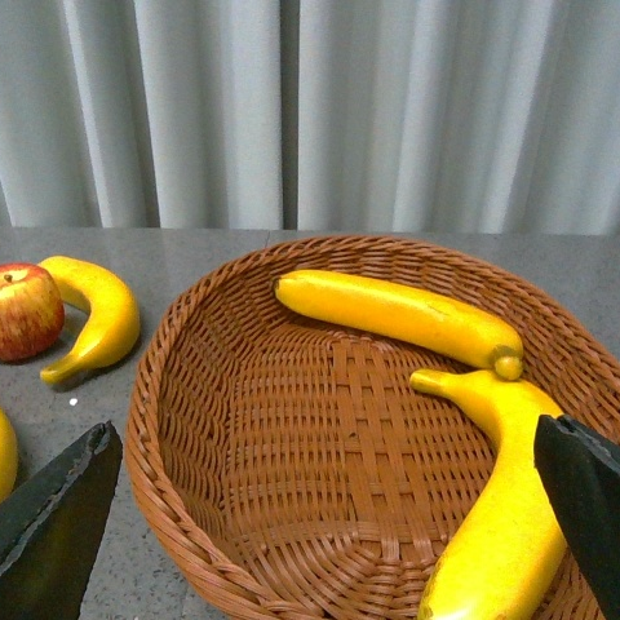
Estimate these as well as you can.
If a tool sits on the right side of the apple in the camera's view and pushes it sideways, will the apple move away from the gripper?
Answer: yes
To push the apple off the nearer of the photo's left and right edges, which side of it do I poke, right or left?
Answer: right
